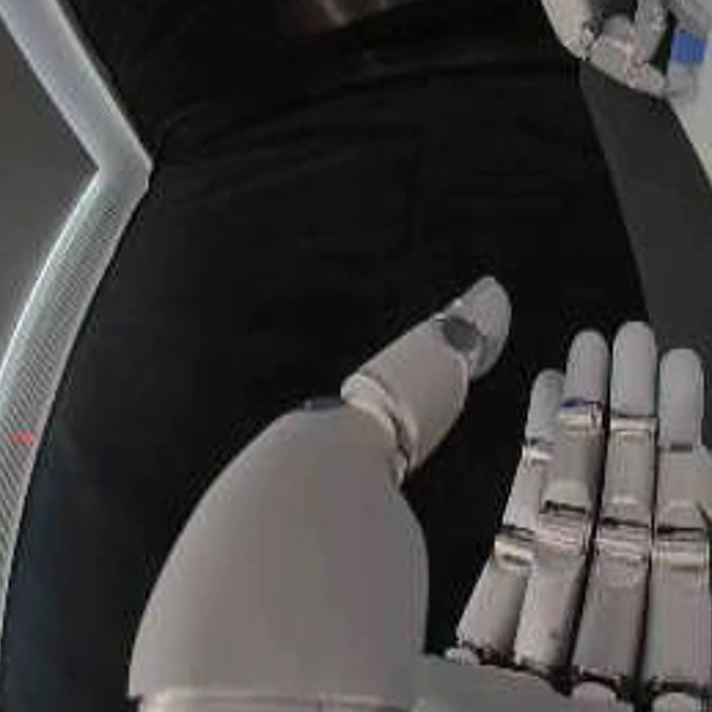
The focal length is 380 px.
1. Quick one: point (377, 108) or point (127, 424), which is farther out from the camera?
Point (377, 108).
2. From the camera, how far is point (410, 75)? Measure in cm. Round it.
146 cm.
3. For this photo, is point (496, 180) or point (460, 75) closer to the camera?
Point (496, 180).
4. What's the camera's distance to point (204, 435)? Measure in cm. Round it.
87 cm.
5. How far back from the lens is point (160, 405)? Measure in cm. Round it.
96 cm.
